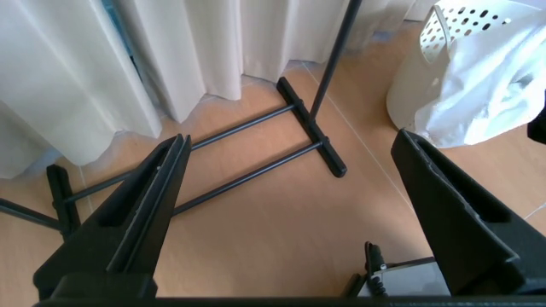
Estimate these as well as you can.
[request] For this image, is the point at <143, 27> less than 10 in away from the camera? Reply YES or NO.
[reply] NO
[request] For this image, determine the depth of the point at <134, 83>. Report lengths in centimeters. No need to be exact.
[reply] 67 cm
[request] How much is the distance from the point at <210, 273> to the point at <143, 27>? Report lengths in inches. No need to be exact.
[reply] 24 in
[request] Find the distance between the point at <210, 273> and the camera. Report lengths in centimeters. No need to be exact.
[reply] 73 cm
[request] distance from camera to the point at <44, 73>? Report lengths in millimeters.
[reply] 586 mm
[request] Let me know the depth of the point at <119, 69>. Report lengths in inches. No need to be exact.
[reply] 24 in
